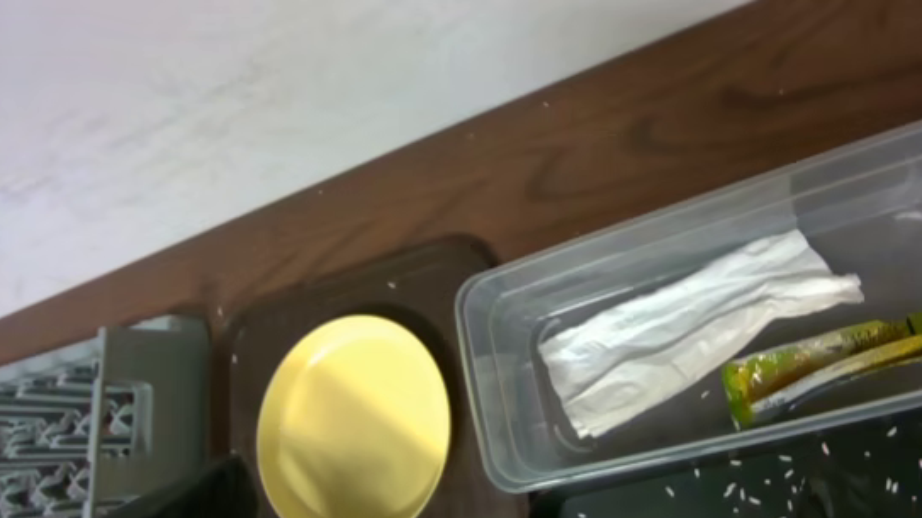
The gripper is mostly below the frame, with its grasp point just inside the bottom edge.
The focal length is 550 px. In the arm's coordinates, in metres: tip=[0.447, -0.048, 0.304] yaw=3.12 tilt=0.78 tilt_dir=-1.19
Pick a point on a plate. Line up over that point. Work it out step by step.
Plate: at (352, 425)
Going straight down, the gripper lands at: (681, 471)
Error right in the picture ≈ -0.266 m
Error up in the picture ≈ 0.033 m
Picture right, in the arm's axes = (cos(yaw), sin(yaw)) = (cos(3.12), sin(3.12)) = (-1.000, 0.022)
Picture up, in the arm's axes = (-sin(yaw), cos(yaw)) = (-0.022, -1.000)
Move = error right * picture right + error up * picture up = -0.266 * (-1.000, 0.022) + 0.033 * (-0.022, -1.000) = (0.265, -0.039) m
New position = tip + move = (0.447, -0.048) + (0.265, -0.039) = (0.712, -0.087) m
Length of the move = sqrt(0.265^2 + (-0.039)^2) = 0.268 m
Lined up already (within 0.02 m)? 0.268 >= 0.02, so no
